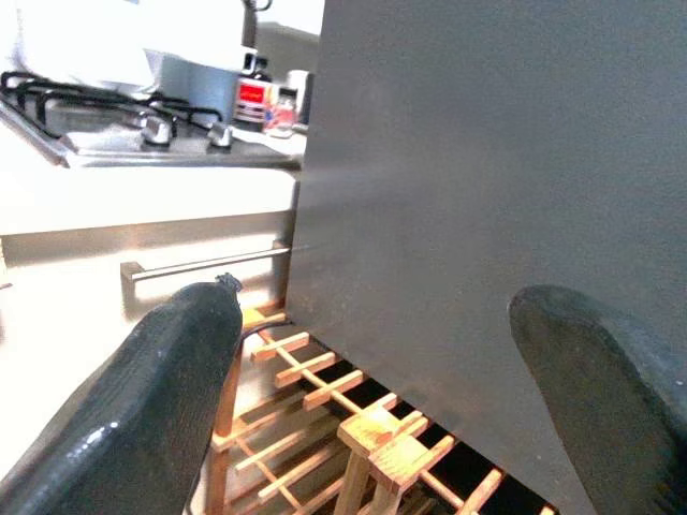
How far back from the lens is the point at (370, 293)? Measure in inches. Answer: Approximately 19 in
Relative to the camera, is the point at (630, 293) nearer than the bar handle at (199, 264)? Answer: Yes
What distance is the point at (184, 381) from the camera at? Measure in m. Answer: Approximately 0.07 m
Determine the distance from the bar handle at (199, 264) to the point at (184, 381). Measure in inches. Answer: Approximately 17 in
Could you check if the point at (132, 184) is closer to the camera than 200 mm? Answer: No
